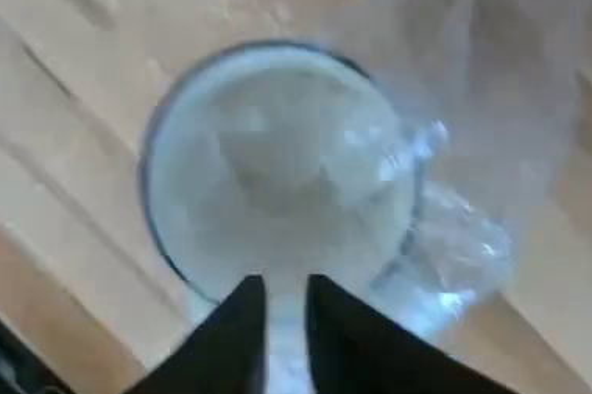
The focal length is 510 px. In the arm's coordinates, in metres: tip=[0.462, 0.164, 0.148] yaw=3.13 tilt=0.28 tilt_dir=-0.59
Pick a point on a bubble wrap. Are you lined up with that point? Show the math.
Bubble wrap: at (282, 340)
Spot straight below the gripper: (333, 193)
Error right in the picture ≈ -0.024 m
Error up in the picture ≈ -0.080 m
Picture right, in the arm's axes = (cos(yaw), sin(yaw)) = (cos(3.13), sin(3.13)) = (-1.000, 0.012)
Picture up, in the arm's axes = (-sin(yaw), cos(yaw)) = (-0.012, -1.000)
Move = error right * picture right + error up * picture up = -0.024 * (-1.000, 0.012) + (-0.080) * (-0.012, -1.000) = (0.025, 0.080) m
New position = tip + move = (0.462, 0.164) + (0.025, 0.080) = (0.487, 0.244) m
Length of the move = sqrt(0.025^2 + 0.080^2) = 0.084 m
Lined up (within 0.02 m)? 0.084 >= 0.02, so no
